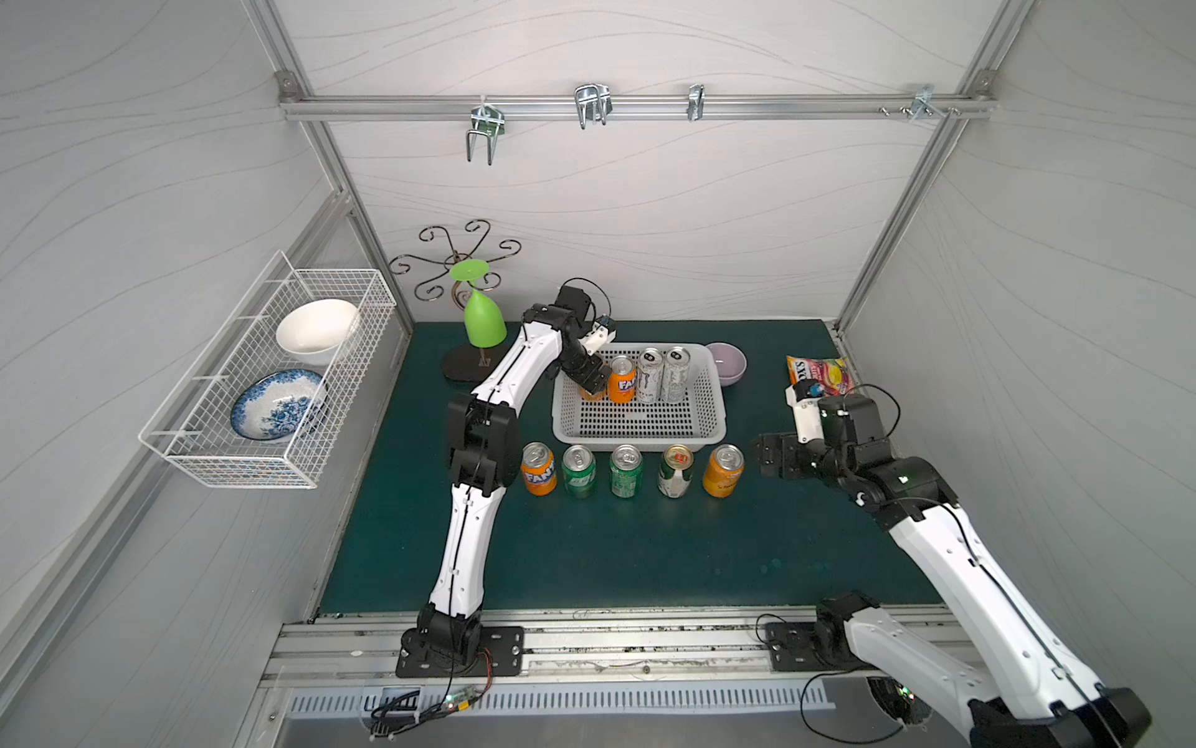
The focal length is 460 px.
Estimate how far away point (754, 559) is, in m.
0.850
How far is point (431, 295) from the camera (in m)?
0.836
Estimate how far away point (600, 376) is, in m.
0.912
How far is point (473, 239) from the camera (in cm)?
95.6
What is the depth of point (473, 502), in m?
0.629
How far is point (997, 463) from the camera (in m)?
0.787
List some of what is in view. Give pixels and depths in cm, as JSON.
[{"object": "green can by Fanta", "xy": [626, 459], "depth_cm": 86.3}, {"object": "orange yellow drink can", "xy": [725, 464], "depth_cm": 87.9}, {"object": "green gold-top can", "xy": [674, 479], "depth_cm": 86.4}]
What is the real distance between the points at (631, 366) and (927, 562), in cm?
63.1
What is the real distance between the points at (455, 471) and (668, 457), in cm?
40.2
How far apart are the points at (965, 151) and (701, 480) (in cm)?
81.5
